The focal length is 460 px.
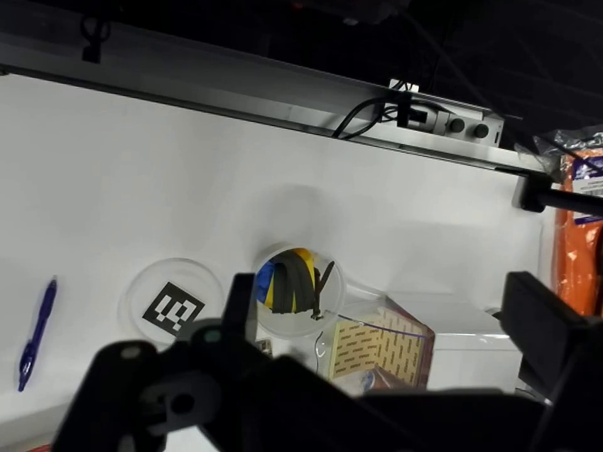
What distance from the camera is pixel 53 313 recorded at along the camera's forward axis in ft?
1.745

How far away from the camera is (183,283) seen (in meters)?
0.565

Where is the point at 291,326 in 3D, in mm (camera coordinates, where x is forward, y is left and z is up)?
(606, 13, -132)

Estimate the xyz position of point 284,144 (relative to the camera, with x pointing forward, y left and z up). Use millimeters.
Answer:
(564, 21, 100)

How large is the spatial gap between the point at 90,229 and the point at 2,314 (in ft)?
0.451

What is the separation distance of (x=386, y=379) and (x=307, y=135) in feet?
1.131

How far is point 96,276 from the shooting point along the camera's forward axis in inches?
21.11

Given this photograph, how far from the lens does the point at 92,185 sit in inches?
20.27

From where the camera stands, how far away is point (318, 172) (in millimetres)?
582

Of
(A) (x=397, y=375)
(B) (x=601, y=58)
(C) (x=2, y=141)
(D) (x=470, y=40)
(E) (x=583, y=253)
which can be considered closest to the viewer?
(C) (x=2, y=141)

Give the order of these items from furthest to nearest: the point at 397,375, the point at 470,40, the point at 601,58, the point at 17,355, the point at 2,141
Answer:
the point at 601,58 > the point at 470,40 > the point at 397,375 > the point at 17,355 > the point at 2,141

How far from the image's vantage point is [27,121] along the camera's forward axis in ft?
1.593

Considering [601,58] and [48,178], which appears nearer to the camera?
[48,178]

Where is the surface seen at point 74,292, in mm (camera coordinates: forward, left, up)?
(534, 265, -78)

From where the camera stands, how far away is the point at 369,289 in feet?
2.086

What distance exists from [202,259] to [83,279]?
13.7 centimetres

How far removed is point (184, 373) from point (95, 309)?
0.488 metres

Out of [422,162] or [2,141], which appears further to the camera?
[422,162]

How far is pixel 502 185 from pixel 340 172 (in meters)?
0.245

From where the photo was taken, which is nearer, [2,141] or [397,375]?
[2,141]

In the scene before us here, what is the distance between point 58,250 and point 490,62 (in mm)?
1445

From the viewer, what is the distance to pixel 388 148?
603 mm

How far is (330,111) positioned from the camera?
1.898 feet
